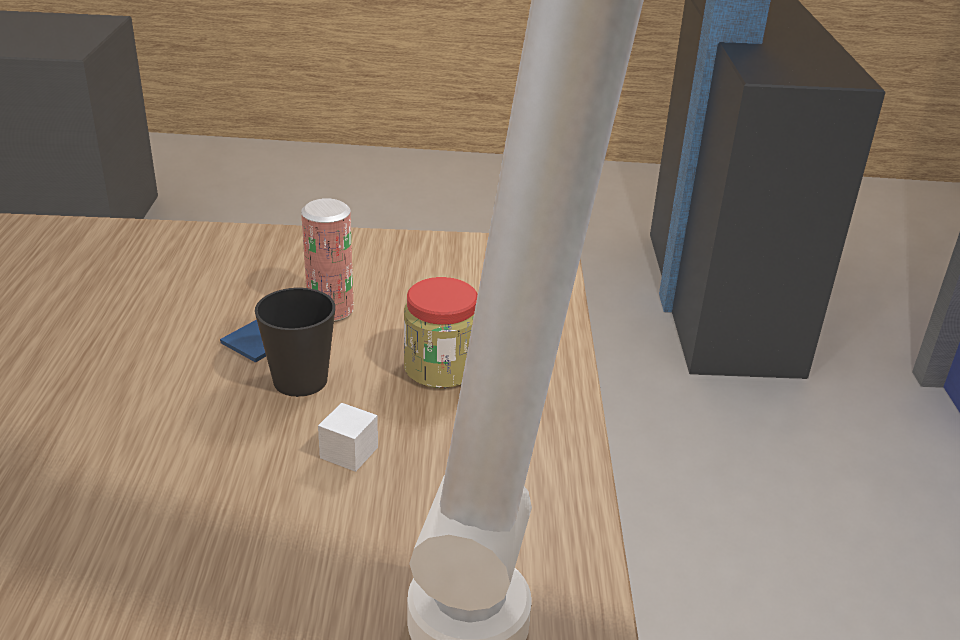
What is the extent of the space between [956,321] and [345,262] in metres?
1.767

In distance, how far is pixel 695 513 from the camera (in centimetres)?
203.2

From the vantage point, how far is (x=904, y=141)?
11.207ft

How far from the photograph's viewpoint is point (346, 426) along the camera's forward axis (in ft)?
3.008

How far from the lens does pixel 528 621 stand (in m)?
0.757

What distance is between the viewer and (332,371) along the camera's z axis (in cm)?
105.5

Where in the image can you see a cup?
[297,347]

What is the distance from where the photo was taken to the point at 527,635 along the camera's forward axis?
76.8cm

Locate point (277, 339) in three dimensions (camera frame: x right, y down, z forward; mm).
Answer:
(-197, 19, 968)

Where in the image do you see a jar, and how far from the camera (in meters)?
(438, 330), 0.992 meters

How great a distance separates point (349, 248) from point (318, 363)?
159 millimetres

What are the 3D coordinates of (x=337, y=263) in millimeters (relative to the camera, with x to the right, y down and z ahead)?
(-157, -62, 1093)

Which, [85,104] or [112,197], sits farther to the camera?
[112,197]

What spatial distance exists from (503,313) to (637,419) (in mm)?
1748

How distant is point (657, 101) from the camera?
11.136 feet

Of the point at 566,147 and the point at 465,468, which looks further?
the point at 465,468

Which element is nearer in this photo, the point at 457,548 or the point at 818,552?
the point at 457,548

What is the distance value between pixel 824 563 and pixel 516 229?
1.605 meters

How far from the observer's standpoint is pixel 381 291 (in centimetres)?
119.6
